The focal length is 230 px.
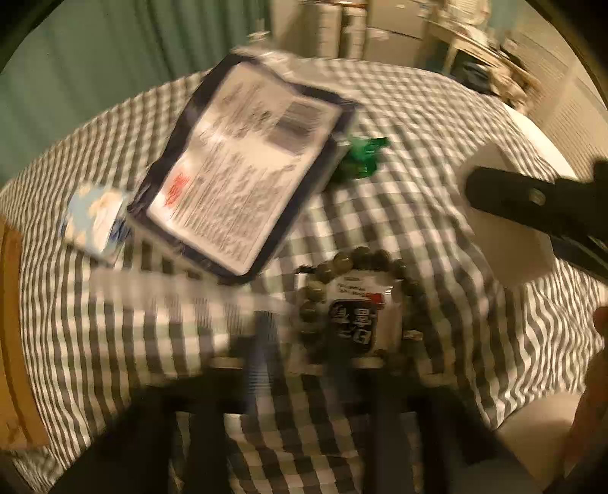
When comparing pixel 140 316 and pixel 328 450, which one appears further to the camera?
pixel 140 316

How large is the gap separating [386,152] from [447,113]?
14.4 cm

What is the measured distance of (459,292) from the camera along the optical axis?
121mm

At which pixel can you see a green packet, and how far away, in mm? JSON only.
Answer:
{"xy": [361, 155], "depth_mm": 127}

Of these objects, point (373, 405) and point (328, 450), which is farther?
point (328, 450)

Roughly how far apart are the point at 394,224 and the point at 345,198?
3.5 cm

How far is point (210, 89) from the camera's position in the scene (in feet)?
0.291

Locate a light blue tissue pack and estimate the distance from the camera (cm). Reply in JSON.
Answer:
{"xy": [95, 216], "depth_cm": 12.2}

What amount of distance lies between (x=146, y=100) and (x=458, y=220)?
1.125 ft

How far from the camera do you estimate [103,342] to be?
0.110 meters

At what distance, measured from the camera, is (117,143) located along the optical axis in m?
0.171

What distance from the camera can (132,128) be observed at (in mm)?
177

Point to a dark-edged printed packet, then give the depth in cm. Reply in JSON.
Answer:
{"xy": [243, 167], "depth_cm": 10.7}

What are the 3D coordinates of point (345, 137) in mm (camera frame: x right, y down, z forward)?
(25, -60, 102)

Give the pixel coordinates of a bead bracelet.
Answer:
(342, 262)

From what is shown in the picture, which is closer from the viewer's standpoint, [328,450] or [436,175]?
[328,450]

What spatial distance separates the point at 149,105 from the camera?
7.32 inches

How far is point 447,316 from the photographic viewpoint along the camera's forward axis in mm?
116

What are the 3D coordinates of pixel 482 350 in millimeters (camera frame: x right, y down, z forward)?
(121, 58, 106)

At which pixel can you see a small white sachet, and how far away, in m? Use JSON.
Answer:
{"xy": [357, 315], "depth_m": 0.119}

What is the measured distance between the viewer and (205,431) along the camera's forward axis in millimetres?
47

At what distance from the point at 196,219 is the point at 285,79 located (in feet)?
0.280
